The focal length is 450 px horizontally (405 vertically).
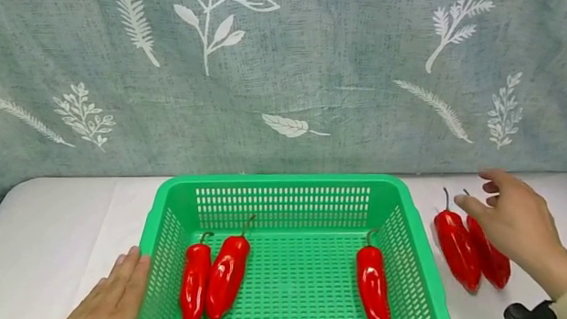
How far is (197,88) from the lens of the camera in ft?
2.008

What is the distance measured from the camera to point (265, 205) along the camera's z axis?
0.685 m

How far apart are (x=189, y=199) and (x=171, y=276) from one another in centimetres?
11.5

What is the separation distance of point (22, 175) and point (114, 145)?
0.589 feet

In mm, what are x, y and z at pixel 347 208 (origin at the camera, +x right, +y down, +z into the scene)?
(96, 81, 694)

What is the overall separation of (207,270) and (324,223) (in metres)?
0.189

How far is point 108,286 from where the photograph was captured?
20.33 inches

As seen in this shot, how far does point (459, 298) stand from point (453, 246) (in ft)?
0.241

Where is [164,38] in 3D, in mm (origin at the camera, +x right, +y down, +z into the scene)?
(-144, -163, 536)

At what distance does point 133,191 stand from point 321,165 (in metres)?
0.313

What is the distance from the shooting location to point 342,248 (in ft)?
2.235

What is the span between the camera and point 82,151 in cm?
73.9

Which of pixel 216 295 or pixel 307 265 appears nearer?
pixel 216 295

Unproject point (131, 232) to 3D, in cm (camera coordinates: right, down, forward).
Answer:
(-23.0, 12.0, 70.5)

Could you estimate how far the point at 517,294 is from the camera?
629 mm

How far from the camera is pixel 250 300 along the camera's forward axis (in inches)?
24.58

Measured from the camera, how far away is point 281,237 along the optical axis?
2.267ft

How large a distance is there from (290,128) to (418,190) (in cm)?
26.2

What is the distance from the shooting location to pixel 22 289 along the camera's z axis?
640 millimetres
